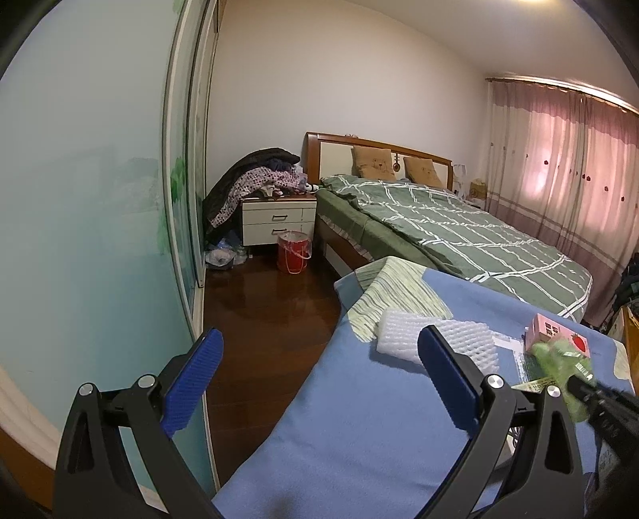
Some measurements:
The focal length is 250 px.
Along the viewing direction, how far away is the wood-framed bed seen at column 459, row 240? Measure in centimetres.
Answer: 120.2
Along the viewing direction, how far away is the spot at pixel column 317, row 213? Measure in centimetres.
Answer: 197.4
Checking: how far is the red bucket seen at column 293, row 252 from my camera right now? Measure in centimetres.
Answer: 178.4
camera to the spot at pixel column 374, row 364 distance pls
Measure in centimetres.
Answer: 22.7
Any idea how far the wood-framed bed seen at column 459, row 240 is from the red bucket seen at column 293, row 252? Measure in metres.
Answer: 1.130
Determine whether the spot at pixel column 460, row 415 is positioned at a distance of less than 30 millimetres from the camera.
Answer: no
